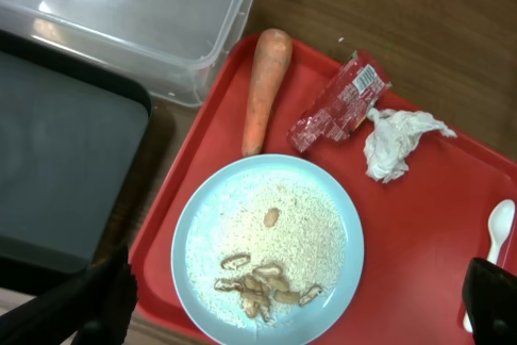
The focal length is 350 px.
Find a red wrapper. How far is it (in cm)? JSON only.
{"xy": [333, 117], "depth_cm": 35.3}
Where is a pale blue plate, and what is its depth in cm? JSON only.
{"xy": [314, 317], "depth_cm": 34.0}
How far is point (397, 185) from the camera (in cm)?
39.1
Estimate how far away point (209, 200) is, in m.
0.329
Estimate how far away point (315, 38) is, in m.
0.391
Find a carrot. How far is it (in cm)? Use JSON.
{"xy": [273, 46], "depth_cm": 33.0}
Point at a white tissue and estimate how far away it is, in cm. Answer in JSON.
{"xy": [401, 126], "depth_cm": 36.7}
